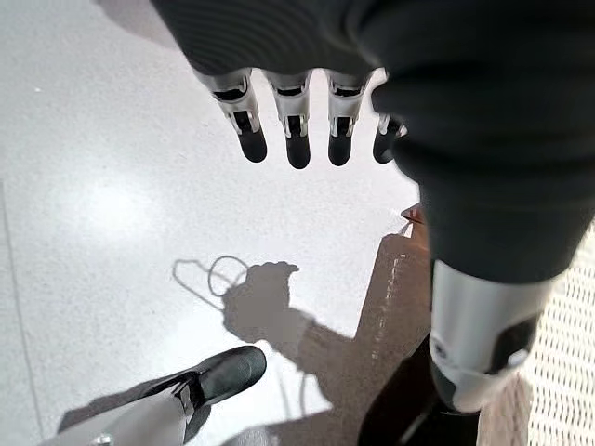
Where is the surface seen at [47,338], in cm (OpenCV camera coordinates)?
(-39.7, 15.3, 45.3)

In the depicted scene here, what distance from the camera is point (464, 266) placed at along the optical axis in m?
0.065

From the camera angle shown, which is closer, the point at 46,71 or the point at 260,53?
the point at 260,53

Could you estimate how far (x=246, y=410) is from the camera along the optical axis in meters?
0.475

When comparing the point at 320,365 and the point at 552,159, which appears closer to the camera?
the point at 552,159

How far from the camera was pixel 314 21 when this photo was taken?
0.065 meters

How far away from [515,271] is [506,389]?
0.214m

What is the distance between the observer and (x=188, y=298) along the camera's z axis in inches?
20.04

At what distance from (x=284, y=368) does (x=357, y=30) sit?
517mm

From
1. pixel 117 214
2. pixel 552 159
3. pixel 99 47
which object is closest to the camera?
pixel 552 159

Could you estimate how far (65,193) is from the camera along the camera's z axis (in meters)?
0.531

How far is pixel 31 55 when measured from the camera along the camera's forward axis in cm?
61.4

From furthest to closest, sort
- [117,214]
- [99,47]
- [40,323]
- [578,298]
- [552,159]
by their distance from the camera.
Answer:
[99,47] > [117,214] > [40,323] > [578,298] > [552,159]

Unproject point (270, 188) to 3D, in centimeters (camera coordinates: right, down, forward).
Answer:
(-7.0, -10.7, 60.0)

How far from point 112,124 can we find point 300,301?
516mm

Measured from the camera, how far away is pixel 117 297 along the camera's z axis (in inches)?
19.28

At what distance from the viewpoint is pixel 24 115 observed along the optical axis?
1.860ft

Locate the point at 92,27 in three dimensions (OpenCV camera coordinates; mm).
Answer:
(-484, -488, 665)

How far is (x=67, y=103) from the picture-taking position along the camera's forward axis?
0.589 metres

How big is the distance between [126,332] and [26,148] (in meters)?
0.405

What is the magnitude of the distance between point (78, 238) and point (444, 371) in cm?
60.6

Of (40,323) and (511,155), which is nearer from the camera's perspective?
(511,155)

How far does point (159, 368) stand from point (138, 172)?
0.361 meters
